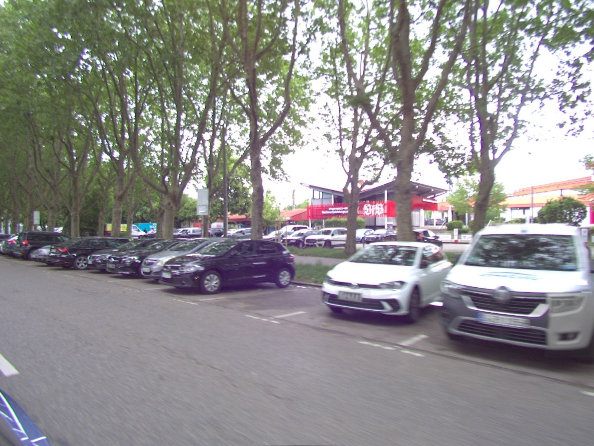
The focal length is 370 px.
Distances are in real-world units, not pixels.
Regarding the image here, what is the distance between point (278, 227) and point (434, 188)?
112 ft

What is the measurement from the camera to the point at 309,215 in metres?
52.4

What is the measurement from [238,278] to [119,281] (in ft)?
15.5

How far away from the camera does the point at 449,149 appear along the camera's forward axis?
69.8 ft

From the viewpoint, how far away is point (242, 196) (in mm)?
60433

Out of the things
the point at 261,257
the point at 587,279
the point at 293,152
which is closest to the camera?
the point at 587,279

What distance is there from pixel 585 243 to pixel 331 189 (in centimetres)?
4661

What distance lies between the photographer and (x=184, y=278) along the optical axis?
29.8ft

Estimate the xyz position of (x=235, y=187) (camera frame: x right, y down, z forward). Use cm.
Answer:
(-974, -549, 5913)

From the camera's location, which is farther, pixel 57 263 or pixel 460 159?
pixel 460 159

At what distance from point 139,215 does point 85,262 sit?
66.9 m

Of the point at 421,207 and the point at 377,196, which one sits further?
the point at 421,207

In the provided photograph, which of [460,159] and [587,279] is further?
[460,159]

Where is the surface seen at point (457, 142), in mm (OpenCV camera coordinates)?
(10489, -5126, 23993)

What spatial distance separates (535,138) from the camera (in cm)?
2126

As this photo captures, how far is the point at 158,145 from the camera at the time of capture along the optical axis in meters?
42.6

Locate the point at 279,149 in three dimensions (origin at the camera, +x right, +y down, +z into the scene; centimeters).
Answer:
(-141, -581, 3024)

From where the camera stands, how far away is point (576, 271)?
4.55 meters

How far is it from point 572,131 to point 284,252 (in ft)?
62.8

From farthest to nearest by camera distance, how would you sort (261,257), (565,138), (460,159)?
1. (460,159)
2. (565,138)
3. (261,257)

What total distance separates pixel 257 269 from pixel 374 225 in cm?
3861

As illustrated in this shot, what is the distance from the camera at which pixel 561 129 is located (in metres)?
20.7

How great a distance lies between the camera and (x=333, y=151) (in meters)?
27.0
